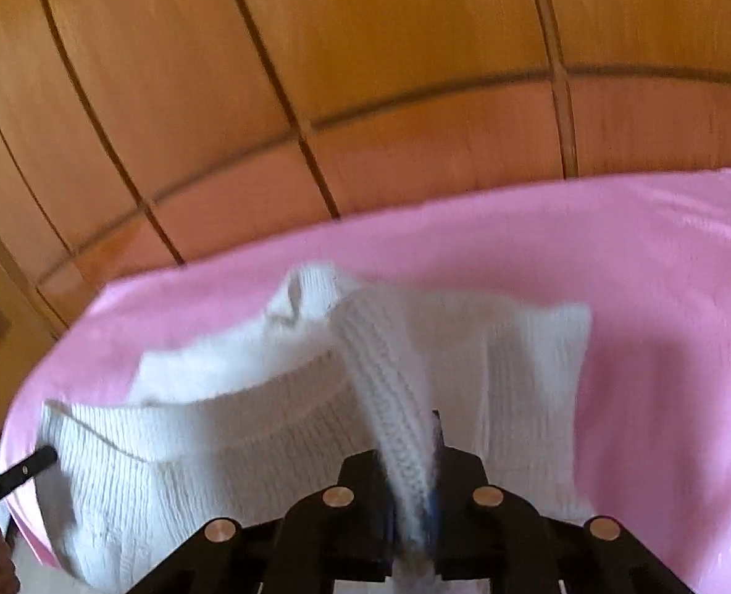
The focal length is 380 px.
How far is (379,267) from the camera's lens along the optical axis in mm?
430

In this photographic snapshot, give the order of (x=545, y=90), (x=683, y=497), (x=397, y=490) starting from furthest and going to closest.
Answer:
(x=545, y=90) → (x=683, y=497) → (x=397, y=490)

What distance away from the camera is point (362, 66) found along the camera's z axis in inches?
17.41

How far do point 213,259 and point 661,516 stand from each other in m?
0.741

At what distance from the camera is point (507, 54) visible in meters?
0.390

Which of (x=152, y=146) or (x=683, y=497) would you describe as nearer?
(x=683, y=497)

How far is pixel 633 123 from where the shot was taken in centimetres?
39.6

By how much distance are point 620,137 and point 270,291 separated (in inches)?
20.95

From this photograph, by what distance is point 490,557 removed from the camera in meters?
0.057

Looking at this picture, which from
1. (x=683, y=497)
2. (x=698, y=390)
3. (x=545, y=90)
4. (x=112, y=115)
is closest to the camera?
(x=683, y=497)

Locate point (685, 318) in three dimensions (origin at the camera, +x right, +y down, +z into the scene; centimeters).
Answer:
(24.4, 1.1, 21.7)

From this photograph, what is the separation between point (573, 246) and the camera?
0.343 m

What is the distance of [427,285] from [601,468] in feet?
0.782

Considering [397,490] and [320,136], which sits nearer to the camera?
[397,490]

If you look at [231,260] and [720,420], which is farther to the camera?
[231,260]

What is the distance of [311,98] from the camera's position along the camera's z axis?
485 mm

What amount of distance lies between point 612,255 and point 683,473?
0.745ft

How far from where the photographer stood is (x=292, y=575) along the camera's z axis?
0.052m

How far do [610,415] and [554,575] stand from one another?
188mm

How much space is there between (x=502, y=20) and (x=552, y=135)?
0.178 meters

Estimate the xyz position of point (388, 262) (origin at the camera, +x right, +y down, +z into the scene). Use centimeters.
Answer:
(2.6, -3.9, 43.1)

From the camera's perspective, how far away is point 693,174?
0.382 m

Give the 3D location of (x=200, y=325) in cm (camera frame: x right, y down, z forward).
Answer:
(-22.6, 3.5, 48.3)
